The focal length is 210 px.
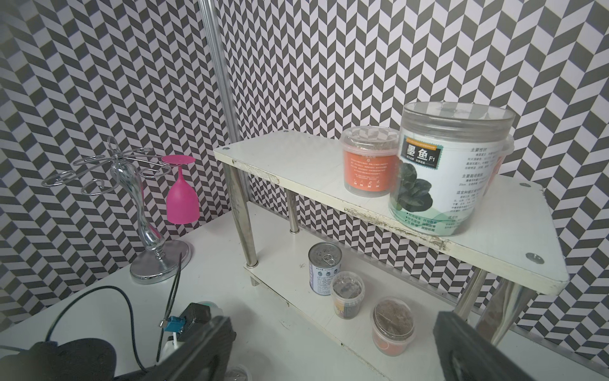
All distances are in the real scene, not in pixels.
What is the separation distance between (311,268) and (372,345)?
0.168 m

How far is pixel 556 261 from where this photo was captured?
0.172 metres

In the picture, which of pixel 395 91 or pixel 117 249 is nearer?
pixel 395 91

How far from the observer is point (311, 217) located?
72.6cm

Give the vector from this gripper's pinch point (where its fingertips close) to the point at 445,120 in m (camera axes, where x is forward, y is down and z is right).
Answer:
(0.064, -0.105, 0.088)

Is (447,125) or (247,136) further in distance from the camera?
(247,136)

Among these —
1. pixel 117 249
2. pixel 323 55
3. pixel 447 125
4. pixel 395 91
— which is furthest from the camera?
pixel 117 249

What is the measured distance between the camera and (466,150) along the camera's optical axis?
0.161m

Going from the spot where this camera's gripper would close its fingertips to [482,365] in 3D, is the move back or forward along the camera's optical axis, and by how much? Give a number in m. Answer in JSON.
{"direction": "back", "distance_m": 0.033}

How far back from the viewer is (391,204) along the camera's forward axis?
22.7 centimetres

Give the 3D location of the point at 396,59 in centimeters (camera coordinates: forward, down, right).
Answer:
(42.7, -26.2, 15.4)

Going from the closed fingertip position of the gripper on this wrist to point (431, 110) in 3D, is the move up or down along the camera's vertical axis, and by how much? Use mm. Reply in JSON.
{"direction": "up", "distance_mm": 121}

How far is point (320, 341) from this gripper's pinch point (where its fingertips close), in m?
0.427

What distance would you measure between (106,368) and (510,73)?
0.625m

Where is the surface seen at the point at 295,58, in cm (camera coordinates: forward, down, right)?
(54.6, -33.8, -6.2)

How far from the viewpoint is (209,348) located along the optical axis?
0.080 m

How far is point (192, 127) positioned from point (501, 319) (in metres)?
0.828

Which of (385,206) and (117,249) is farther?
(117,249)

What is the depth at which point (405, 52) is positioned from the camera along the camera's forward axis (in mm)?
414

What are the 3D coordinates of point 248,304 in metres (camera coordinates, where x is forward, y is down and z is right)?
(0.518, 0.242, -0.174)

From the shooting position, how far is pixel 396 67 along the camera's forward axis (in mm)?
432

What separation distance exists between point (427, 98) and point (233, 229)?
68.0 centimetres

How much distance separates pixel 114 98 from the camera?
52.9 cm

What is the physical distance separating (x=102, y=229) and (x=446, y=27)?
911mm

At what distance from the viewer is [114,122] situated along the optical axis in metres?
0.541

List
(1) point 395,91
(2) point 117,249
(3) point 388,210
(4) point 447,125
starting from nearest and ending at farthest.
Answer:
(4) point 447,125
(3) point 388,210
(1) point 395,91
(2) point 117,249

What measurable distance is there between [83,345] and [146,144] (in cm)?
56.1
